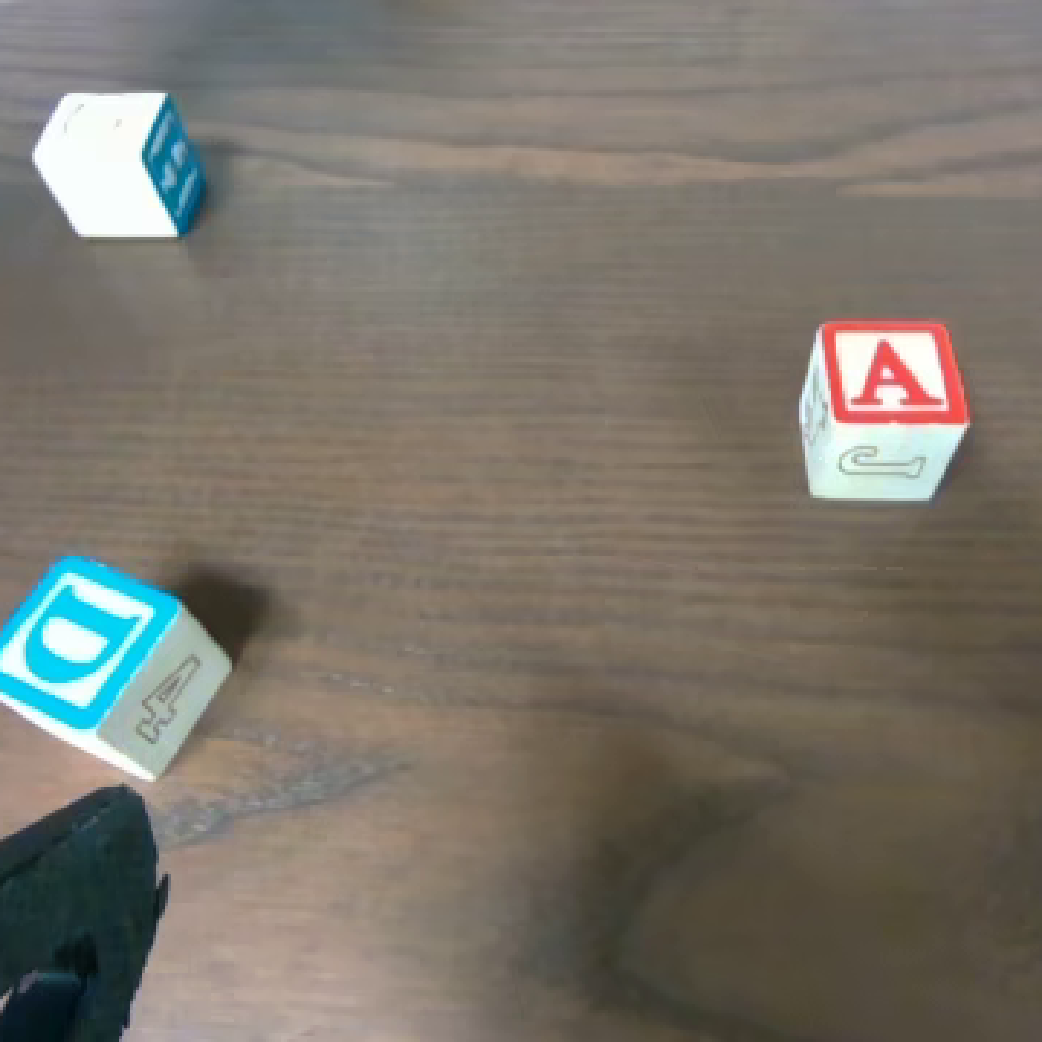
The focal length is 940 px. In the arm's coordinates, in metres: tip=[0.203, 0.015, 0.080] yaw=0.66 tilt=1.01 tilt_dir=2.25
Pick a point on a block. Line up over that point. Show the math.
Block: at (105, 667)
Where the gripper would land: (609, 984)
Gap right in the picture ≈ -0.094 m
Gap up in the picture ≈ 0.047 m
Picture right, in the arm's axes = (cos(yaw), sin(yaw)) = (cos(0.66), sin(0.66)) = (0.790, 0.613)
Picture up, in the arm's axes = (-sin(yaw), cos(yaw)) = (-0.613, 0.790)
Move = gap right × picture right + gap up × picture up = -0.094 × (0.790, 0.613) + 0.047 × (-0.613, 0.790) = (-0.103, -0.020) m
New position = tip + move = (0.203, 0.015) + (-0.103, -0.020) = (0.100, -0.005) m
Length of the move = √((-0.103)² + (-0.020)²) = 0.105 m
Lined up already (within 0.02 m)? 0.105 ≥ 0.02, so no
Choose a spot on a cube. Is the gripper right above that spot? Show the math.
Cube: at (884, 418)
Where the gripper would land: (609, 984)
Gap right in the picture ≈ 0.059 m
Gap up in the picture ≈ 0.106 m
Picture right, in the arm's axes = (cos(yaw), sin(yaw)) = (cos(0.66), sin(0.66)) = (0.790, 0.613)
Picture up, in the arm's axes = (-sin(yaw), cos(yaw)) = (-0.613, 0.790)
Move = gap right × picture right + gap up × picture up = 0.059 × (0.790, 0.613) + 0.106 × (-0.613, 0.790) = (-0.018, 0.120) m
New position = tip + move = (0.203, 0.015) + (-0.018, 0.120) = (0.185, 0.135) m
Length of the move = √((-0.018)² + 0.120²) = 0.121 m
Lined up (within 0.02 m)? 0.121 ≥ 0.02, so no
